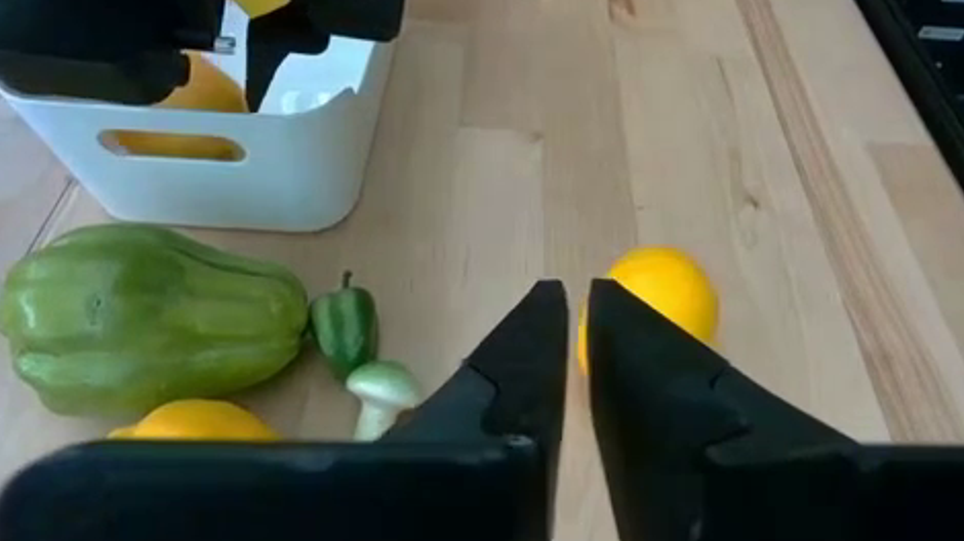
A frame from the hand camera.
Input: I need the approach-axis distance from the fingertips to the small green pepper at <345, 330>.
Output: 12.7 centimeters
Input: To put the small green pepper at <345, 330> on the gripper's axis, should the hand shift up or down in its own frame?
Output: down
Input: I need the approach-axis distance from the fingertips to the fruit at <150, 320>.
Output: 10.0 centimeters
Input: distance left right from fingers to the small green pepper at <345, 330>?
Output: left 7.8 centimeters
